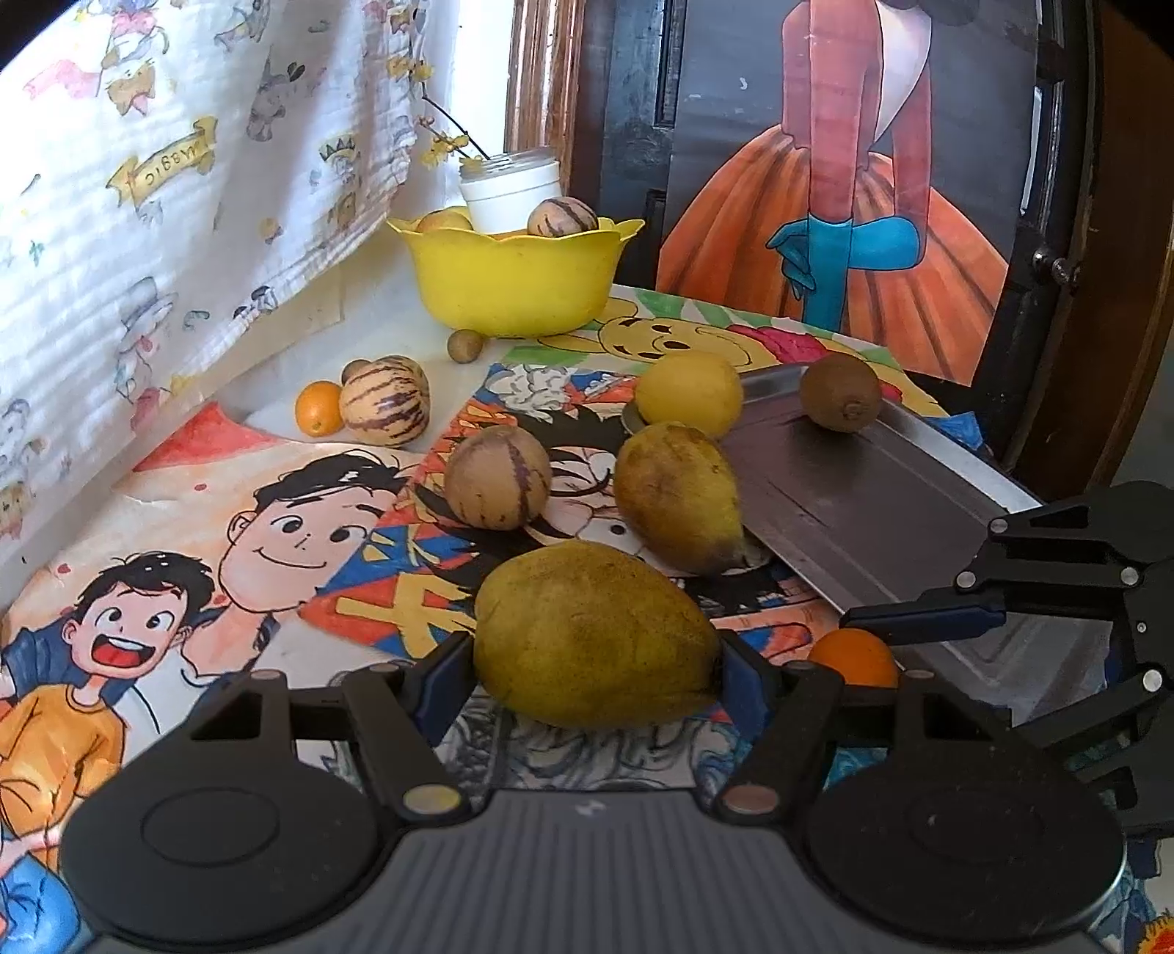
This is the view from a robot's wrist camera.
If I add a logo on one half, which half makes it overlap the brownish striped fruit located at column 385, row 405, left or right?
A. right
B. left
B
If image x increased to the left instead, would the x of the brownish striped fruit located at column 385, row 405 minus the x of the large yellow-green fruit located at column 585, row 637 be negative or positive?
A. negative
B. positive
B
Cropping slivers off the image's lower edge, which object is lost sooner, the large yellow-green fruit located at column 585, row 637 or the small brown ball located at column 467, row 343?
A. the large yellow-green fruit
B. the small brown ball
A
